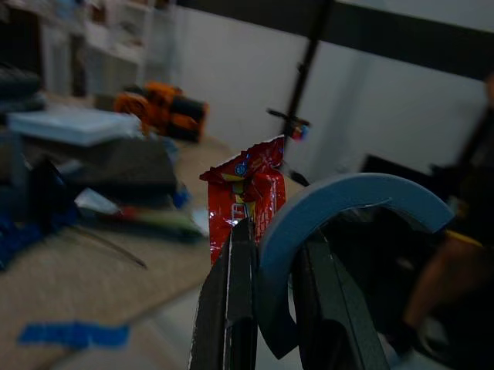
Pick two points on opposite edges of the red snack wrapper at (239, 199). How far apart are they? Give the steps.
Physical size ≈ 3.3 cm
Edge pixels: (208, 204), (286, 194)
Size in the image = √((286 − 208)² + (204 − 194)²) = 79 px
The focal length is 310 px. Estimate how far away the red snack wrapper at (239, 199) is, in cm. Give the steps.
Distance = focal length × physical size ÷ size in the image = 310 × 3.3 ÷ 79 = 12.9 cm
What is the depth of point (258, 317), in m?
0.08
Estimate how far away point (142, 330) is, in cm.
23.8
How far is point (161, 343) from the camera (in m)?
0.23
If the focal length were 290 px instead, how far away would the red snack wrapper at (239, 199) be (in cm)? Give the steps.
Distance = focal length × physical size ÷ size in the image = 290 × 3.3 ÷ 79 = 12.1 cm
